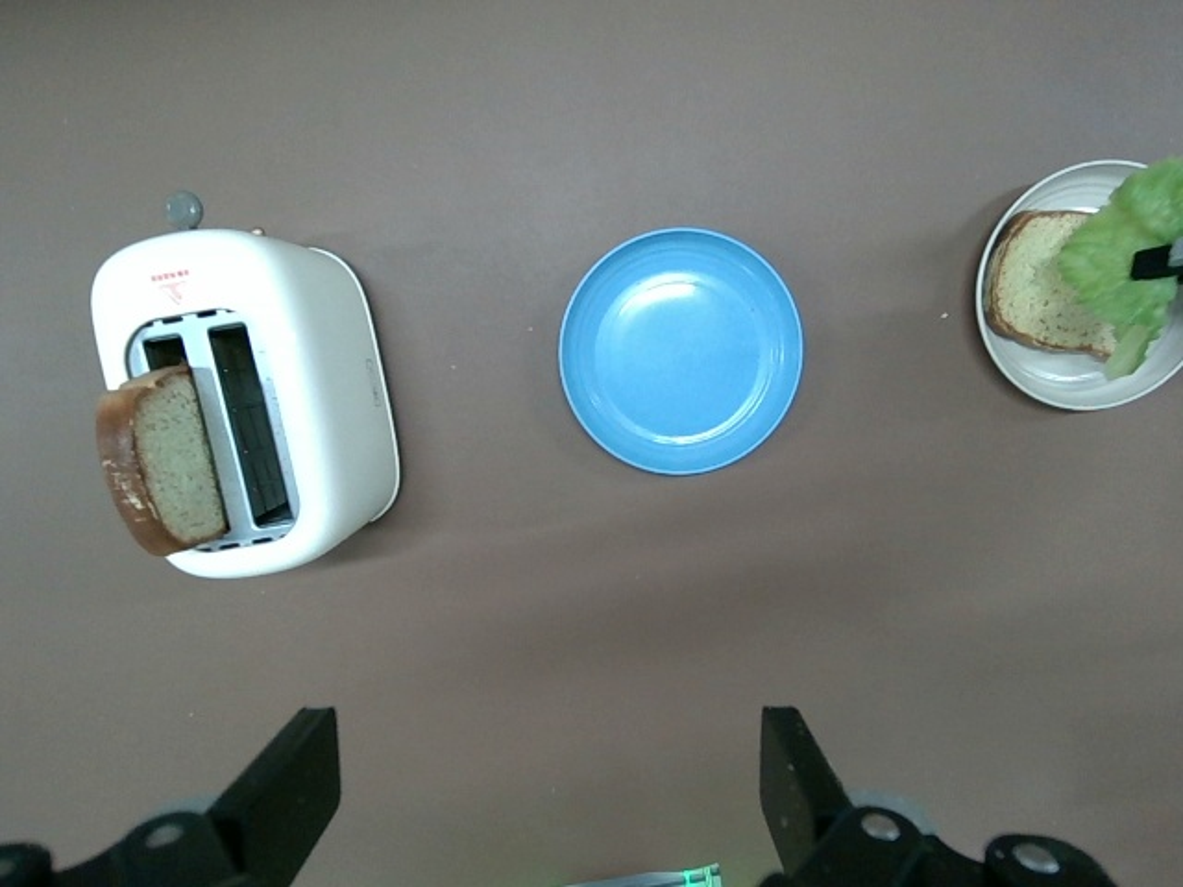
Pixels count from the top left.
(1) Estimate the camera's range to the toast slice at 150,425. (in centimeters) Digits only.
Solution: 40.1
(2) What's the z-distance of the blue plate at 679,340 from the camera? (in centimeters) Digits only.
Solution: 59.9
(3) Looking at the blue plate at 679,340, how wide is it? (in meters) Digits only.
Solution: 0.200
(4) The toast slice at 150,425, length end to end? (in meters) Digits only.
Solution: 0.100
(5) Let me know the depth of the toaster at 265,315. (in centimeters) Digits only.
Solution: 44.1
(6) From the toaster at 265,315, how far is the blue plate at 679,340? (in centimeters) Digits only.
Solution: 31.6
